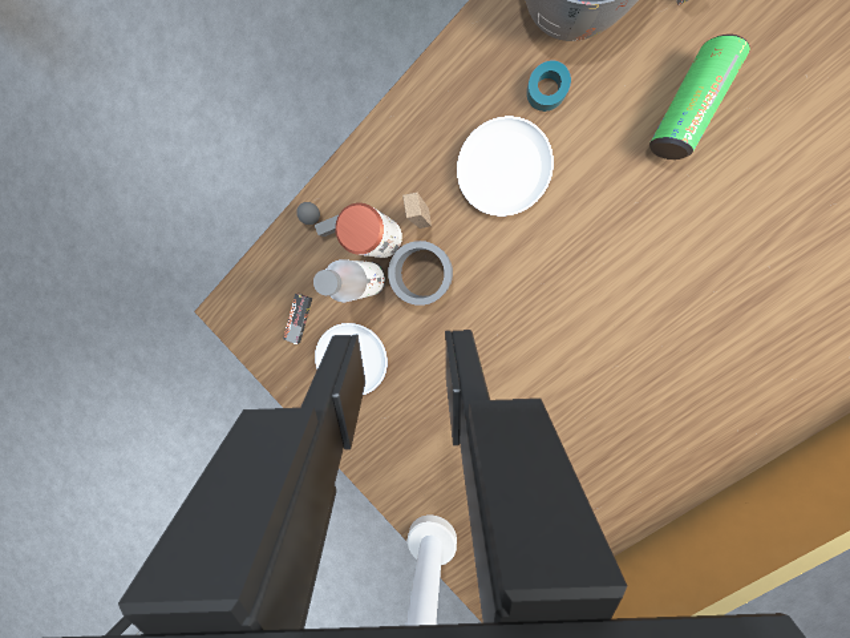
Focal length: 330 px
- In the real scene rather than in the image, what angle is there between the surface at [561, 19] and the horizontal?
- 85 deg
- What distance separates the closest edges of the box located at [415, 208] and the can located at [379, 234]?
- 3.0 cm
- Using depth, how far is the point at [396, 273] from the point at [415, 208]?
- 12.2 cm
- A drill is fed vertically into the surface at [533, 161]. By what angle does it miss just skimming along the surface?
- 90 deg
